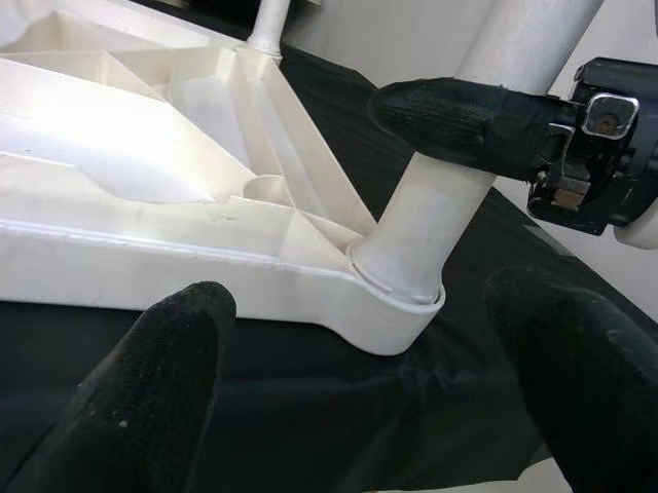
<question>Guess how far the spot at pixel (487, 88) is from the lens. Use centimeters. Leave out the unit.</question>
<answer>15.1</answer>
<question>Guess how far the spot at pixel (345, 377) is from the lens. Use centimeters. Leave out the unit.</question>
<answer>20.3</answer>
<question>Guess how far the spot at pixel (527, 332) is from the lens. Use centimeters. Leave out the unit.</question>
<answer>8.0</answer>
<question>Guess how far the spot at pixel (255, 227) is from the lens. Use centimeters. Leave out the unit.</question>
<answer>18.0</answer>
<question>Guess how far the spot at pixel (422, 230) is from the lens. Use centimeters. Leave out the unit.</question>
<answer>19.3</answer>
<question>Guess how far the spot at pixel (289, 262) is from the lens. Use centimeters. Leave out the unit.</question>
<answer>19.3</answer>
<question>depth of the spot at pixel (76, 275)
Use centimeters. Leave out the unit.</question>
<answer>16.0</answer>
